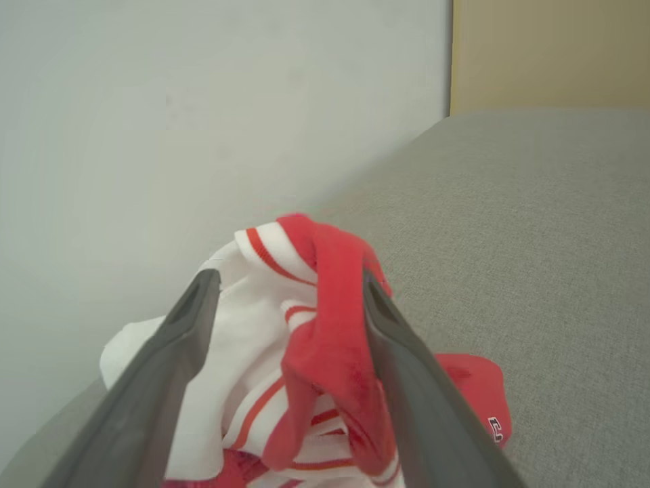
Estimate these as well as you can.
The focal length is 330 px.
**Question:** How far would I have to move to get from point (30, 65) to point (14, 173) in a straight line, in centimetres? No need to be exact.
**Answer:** 11 centimetres

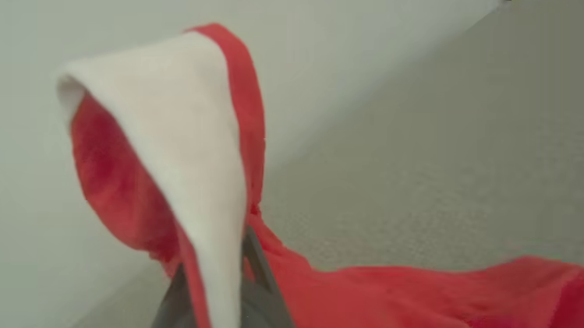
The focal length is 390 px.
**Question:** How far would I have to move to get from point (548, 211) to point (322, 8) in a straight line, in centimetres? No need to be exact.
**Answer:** 38 centimetres

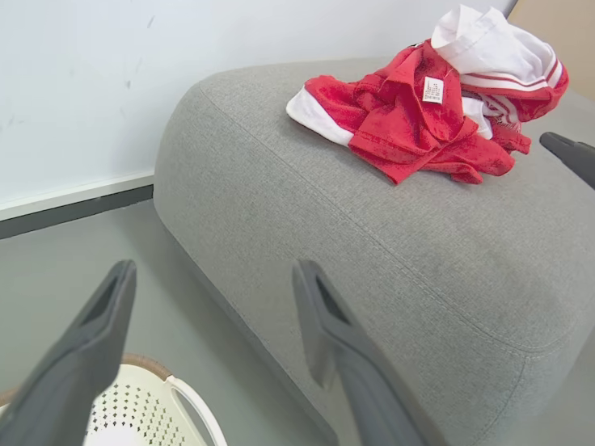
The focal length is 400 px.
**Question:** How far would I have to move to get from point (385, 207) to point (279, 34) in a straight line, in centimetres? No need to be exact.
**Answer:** 50 centimetres

